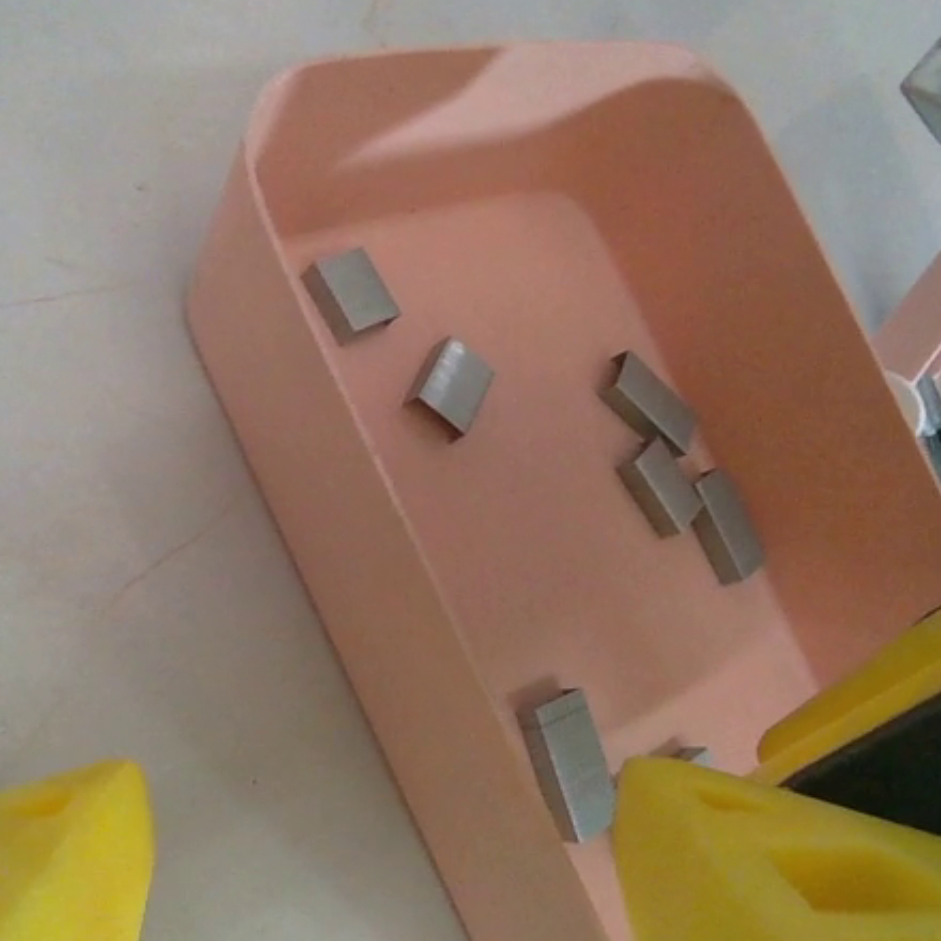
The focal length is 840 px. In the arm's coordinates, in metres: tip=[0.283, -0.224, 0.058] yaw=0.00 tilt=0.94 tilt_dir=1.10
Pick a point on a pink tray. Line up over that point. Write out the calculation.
Pink tray: pixel (565, 206)
Where the gripper would land: (233, 803)
Offset right in the picture: about 0.077 m
Offset up in the picture: about 0.137 m
Picture right, in the arm's axes = (cos(yaw), sin(yaw)) = (cos(0.00), sin(0.00)) = (1.000, 0.000)
Picture up, in the arm's axes = (-sin(yaw), cos(yaw)) = (0.000, 1.000)
Move = offset right * picture right + offset up * picture up = 0.077 * (1.000, 0.000) + 0.137 * (0.000, 1.000) = (0.077, 0.137) m
Target = tip + move = (0.283, -0.224) + (0.077, 0.137) = (0.360, -0.087) m
Distance to move = sqrt(0.077^2 + 0.137^2) = 0.157 m
Lined up already (within 0.02 m)? 0.157 >= 0.02, so no
